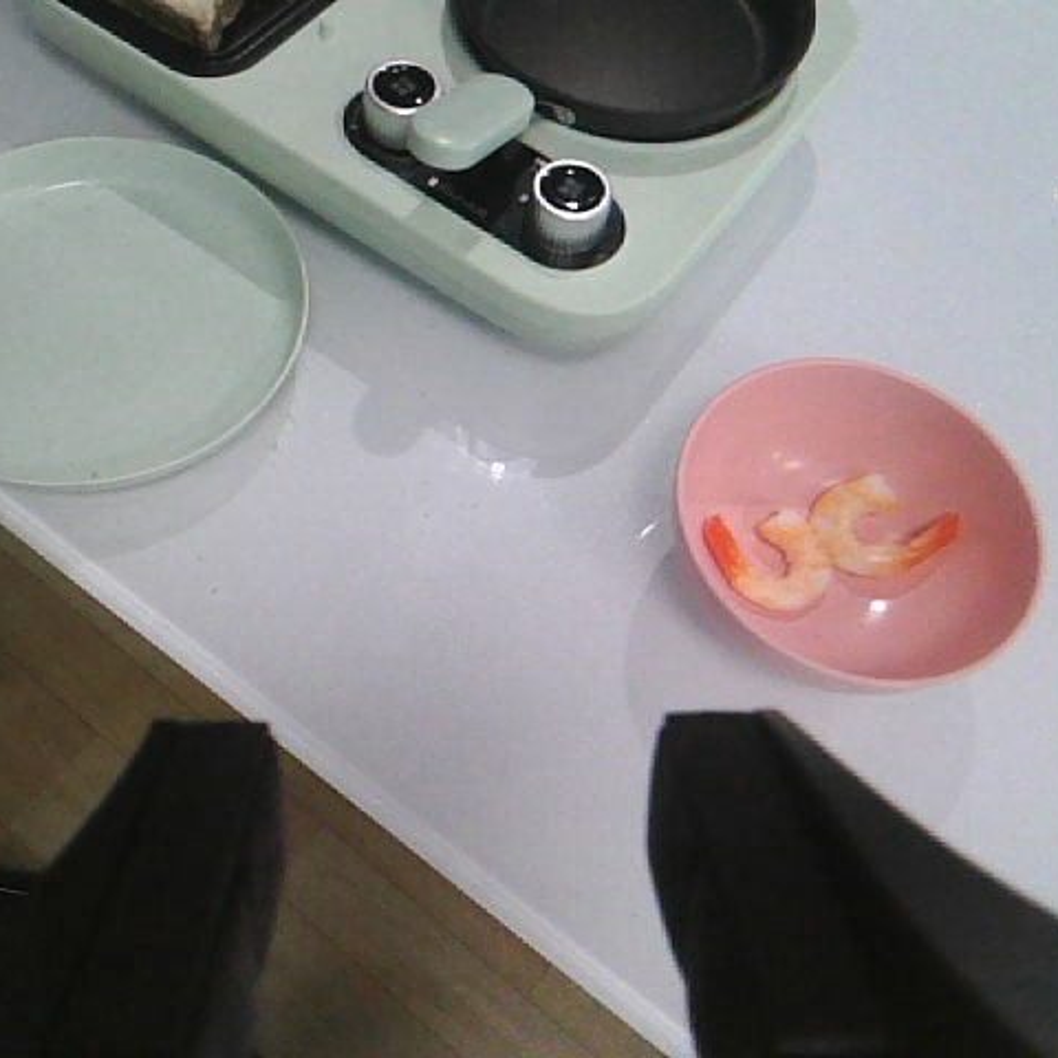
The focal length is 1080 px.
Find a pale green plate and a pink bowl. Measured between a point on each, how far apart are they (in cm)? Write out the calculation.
Pale green plate: pixel (82, 314), depth ≈ 47.4 cm
Pink bowl: pixel (796, 428), depth ≈ 43.9 cm
Offset across the image ≈ 30.4 cm
Depth offset = 47.4 − 43.9 = 3.5 cm
Total distance = √(offset across the image² + depth offset²) = √(30.4² + 3.5²) = 30.6 cm
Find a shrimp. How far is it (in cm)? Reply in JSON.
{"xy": [792, 589], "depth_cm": 42.7}
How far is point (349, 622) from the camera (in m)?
0.42
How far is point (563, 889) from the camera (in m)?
0.38
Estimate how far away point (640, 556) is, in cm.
44.6
